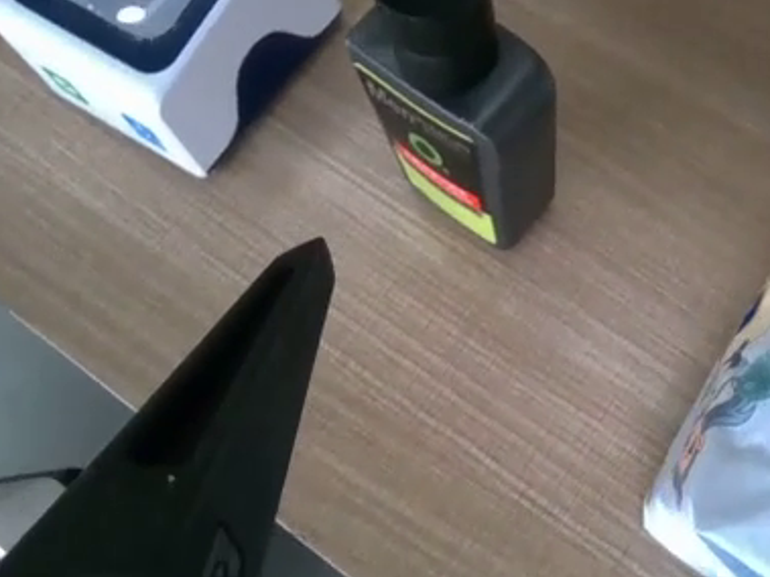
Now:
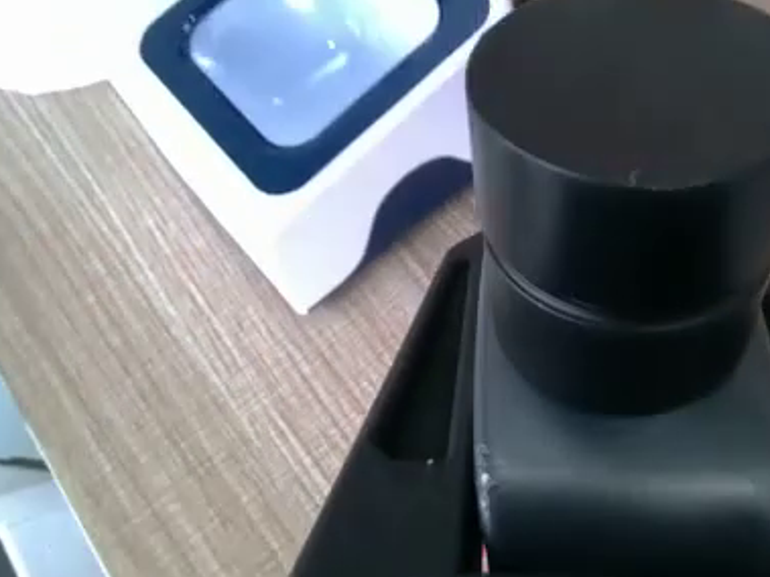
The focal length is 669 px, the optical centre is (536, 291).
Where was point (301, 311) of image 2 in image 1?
[202, 174]
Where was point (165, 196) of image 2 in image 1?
[65, 123]
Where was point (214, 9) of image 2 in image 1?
out of view
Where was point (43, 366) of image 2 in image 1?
[9, 270]
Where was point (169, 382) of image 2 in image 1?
[115, 254]
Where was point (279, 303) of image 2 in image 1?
[183, 177]
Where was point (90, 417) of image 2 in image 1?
[60, 294]
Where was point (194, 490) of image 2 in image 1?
[158, 320]
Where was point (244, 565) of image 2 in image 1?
hidden
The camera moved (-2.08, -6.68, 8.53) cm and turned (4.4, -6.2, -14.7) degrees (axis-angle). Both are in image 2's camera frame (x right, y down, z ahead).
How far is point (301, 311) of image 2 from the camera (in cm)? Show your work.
Same point in image 1: (202, 174)
Lens distortion: small
Without the rotation = (202, 174) rotated by (-4.4, 6.2, 14.7) degrees = (323, 163)
Shift in y = 163 − 311 = -148 px
Pixels from centre = 163 − 291 = -128 px
Depth = (focal length × move down − pixels from centre × move ahead) ÷ shift = (669 × (-6.68) − (-128) × 8.53) ÷ (-148) = (-4468.92 − (-1091.84)) ÷ (-148) = -3377.08 ÷ (-148) = 22.8 cm
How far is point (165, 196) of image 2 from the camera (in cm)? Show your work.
Same point in image 1: (65, 123)
Lens distortion: small
Without the rotation = (65, 123) rotated by (-4.4, 6.2, 14.7) degrees = (219, 90)
Shift in y = 90 − 196 = -106 px
Pixels from centre = 90 − 291 = -201 px
Depth = (focal length × move down − pixels from centre × move ahead) ÷ shift = (669 × (-6.68) − (-201) × 8.53) ÷ (-106) = (-4468.92 − (-1714.53)) ÷ (-106) = -2754.39 ÷ (-106) = 26.0 cm
